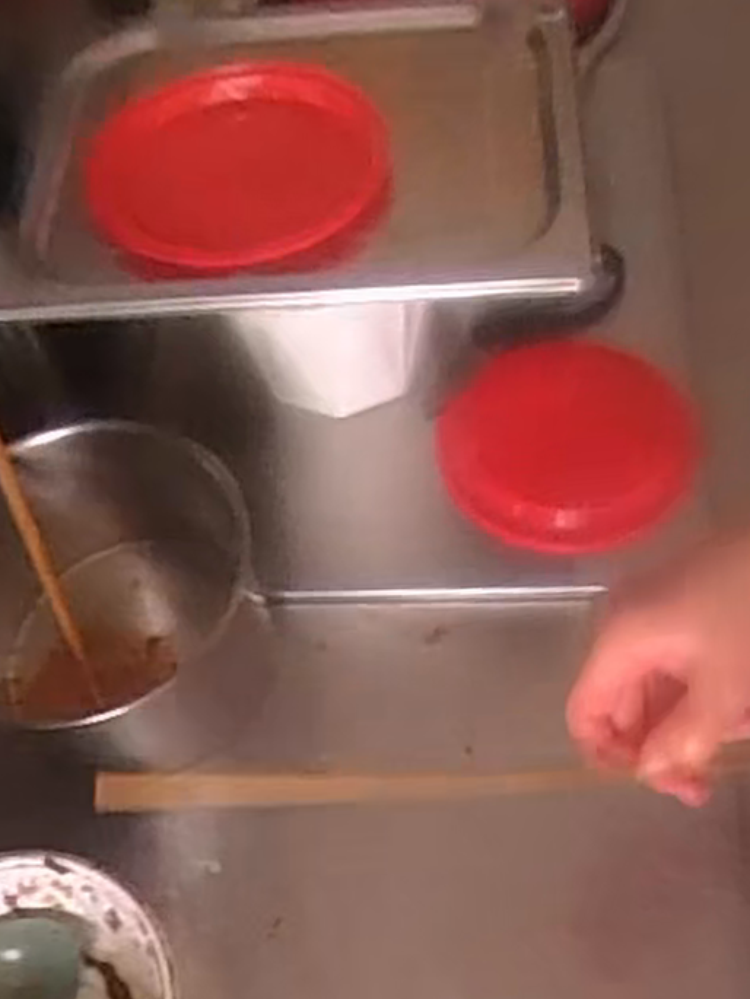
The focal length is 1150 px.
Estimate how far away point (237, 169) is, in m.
0.620
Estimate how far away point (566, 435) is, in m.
0.719
